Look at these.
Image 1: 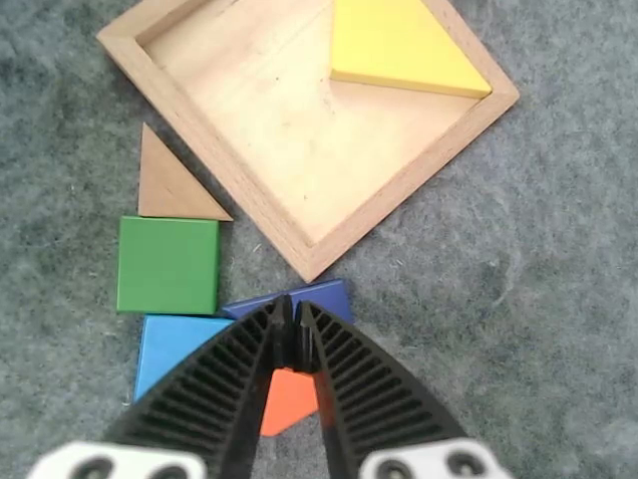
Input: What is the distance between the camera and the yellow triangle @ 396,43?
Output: 19.7 cm
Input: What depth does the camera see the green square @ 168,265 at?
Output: 17.8 cm
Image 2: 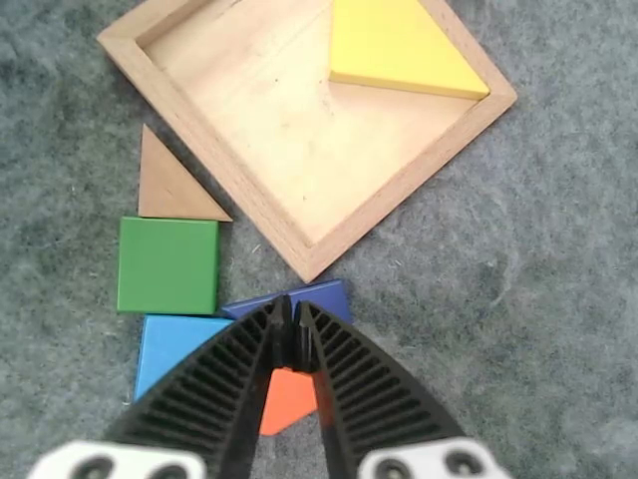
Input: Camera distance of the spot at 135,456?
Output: 7.4 cm
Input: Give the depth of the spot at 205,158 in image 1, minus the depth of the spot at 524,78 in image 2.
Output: -3.1 cm
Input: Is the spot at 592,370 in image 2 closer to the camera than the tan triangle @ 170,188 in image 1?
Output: nope
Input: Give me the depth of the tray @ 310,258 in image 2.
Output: 18.7 cm
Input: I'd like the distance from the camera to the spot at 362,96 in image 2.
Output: 20.0 cm
